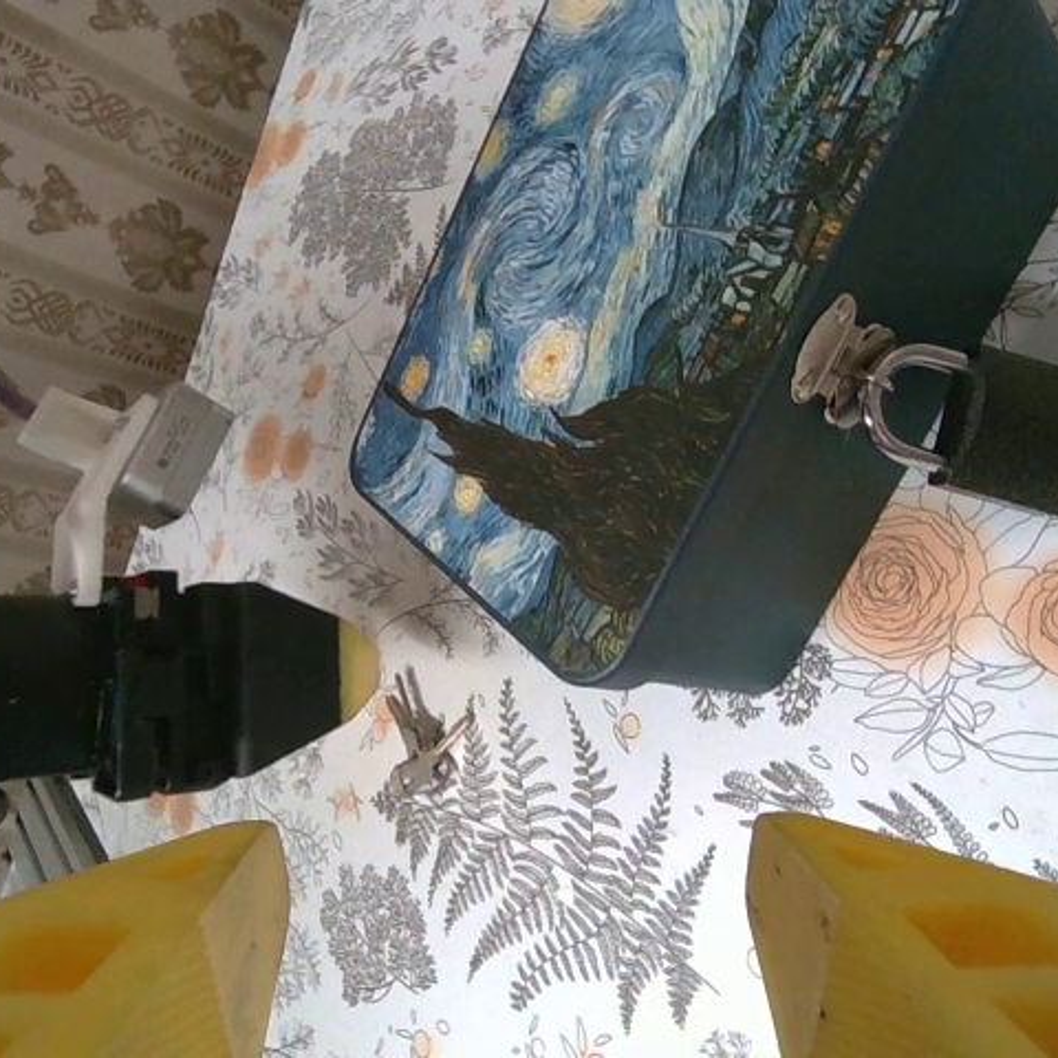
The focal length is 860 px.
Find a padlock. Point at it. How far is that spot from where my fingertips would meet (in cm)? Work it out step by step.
Where the fingertips would meet: pixel (517, 856), depth ≈ 9.3 cm
Padlock: pixel (1017, 419), depth ≈ 18.1 cm
Ahead = object depth - fingertip depth = 18.1 - 9.3 = 8.8 cm
Right of the fingertips ≈ 10.7 cm
Down from the fingertips ≈ -5.9 cm
Distance = √(ahead² + right² + down²) = √(8.8² + 10.7² + (-5.9)²) = 15.1 cm
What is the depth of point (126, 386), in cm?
63.9
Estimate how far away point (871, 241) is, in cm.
16.5
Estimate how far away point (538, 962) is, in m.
0.272
